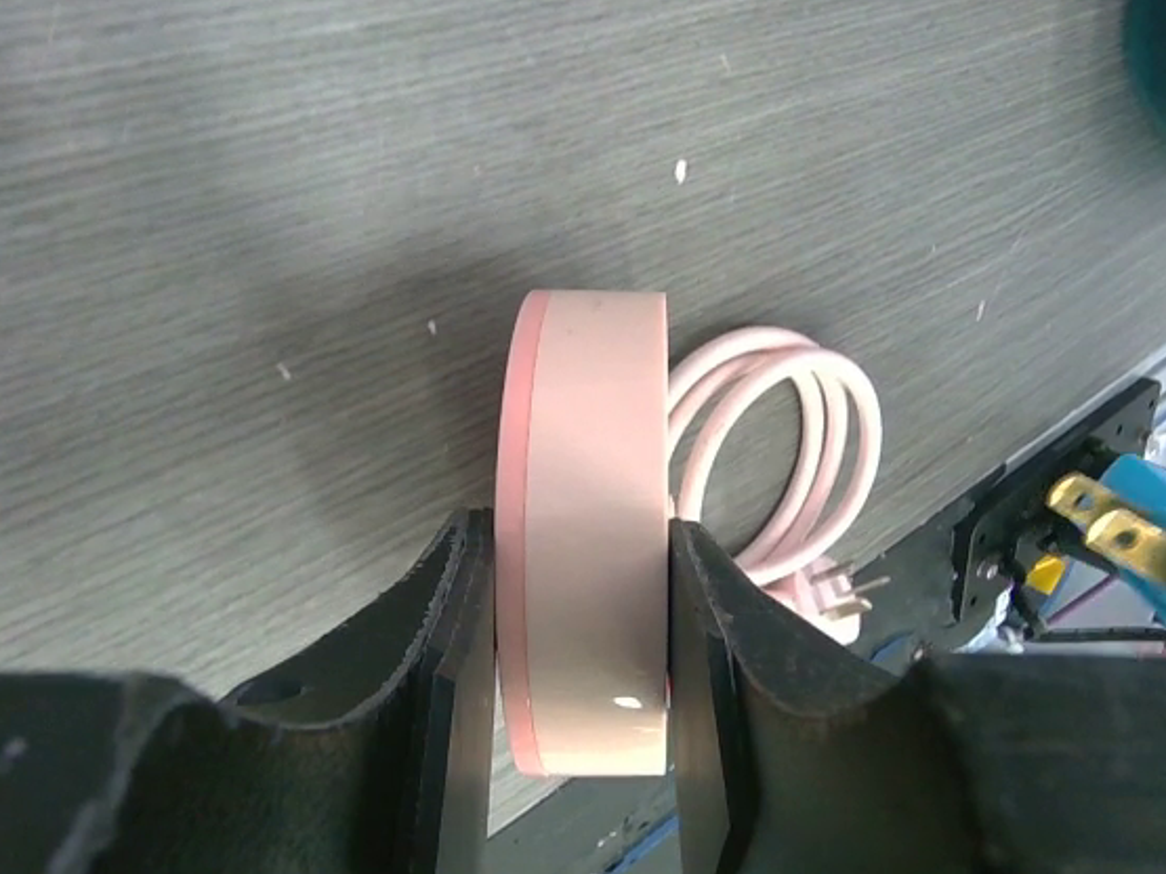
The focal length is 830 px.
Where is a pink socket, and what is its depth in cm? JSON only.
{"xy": [583, 467], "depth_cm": 12.8}
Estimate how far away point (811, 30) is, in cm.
23.1
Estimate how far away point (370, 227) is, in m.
0.173
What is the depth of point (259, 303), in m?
0.164
